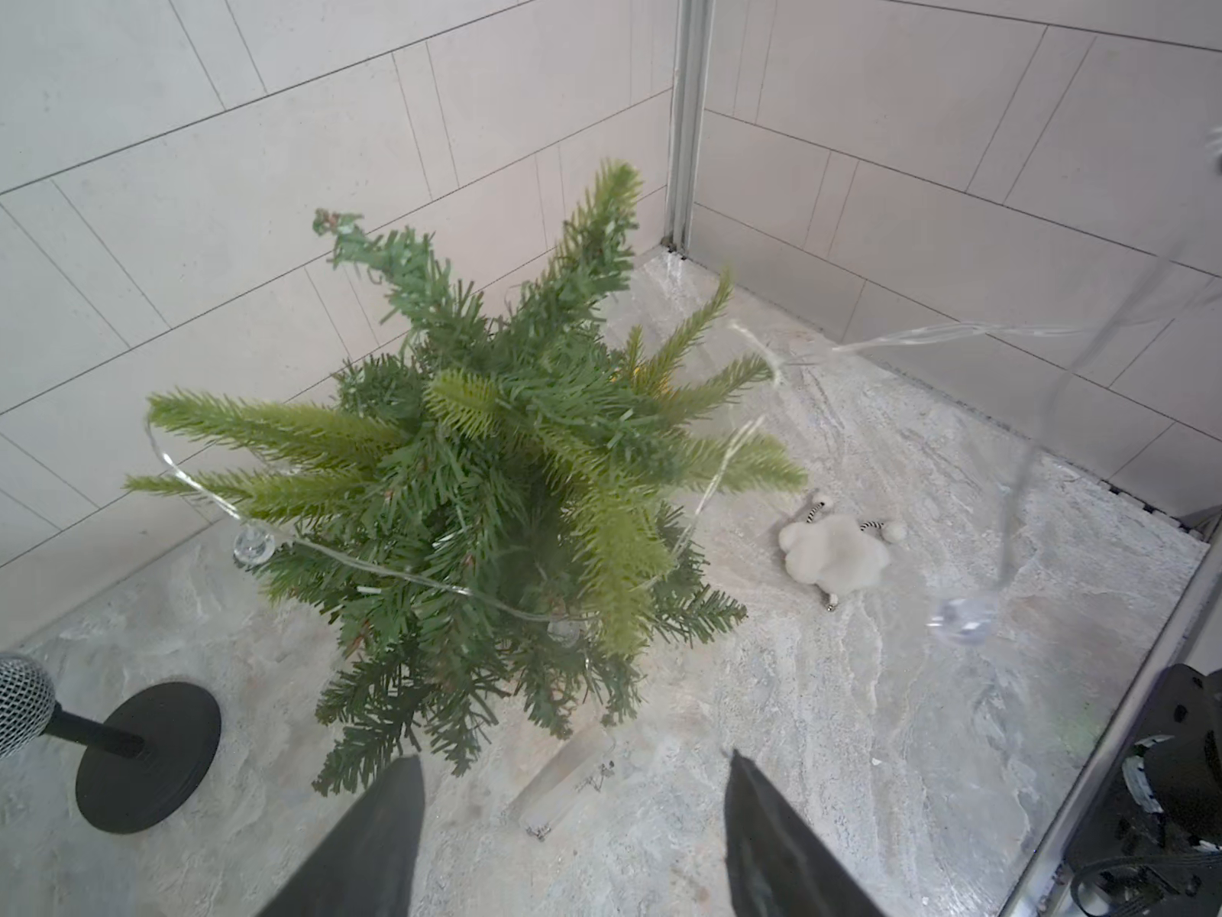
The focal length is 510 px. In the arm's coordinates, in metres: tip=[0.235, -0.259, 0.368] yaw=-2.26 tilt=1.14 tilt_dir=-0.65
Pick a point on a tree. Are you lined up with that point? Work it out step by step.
Tree: pixel (499, 453)
Where the gripper would land if it went straight down: (609, 880)
Gap right in the image ≈ -0.038 m
Gap up in the image ≈ 0.131 m
Image right, in the arm's axes = (cos(yaw), sin(yaw)) = (cos(-2.26), sin(-2.26)) = (-0.636, -0.772)
Image up, in the arm's axes = (-sin(yaw), cos(yaw)) = (0.772, -0.636)
Move = gap right × image right + gap up × image up = -0.038 × (-0.636, -0.772) + 0.131 × (0.772, -0.636) = (0.125, -0.054) m
Goal = tip + move = (0.235, -0.259) + (0.125, -0.054) = (0.360, -0.313) m
Distance to move = √(0.125² + (-0.054)²) = 0.136 m
Lined up (within 0.02 m)? 0.136 ≥ 0.02, so no
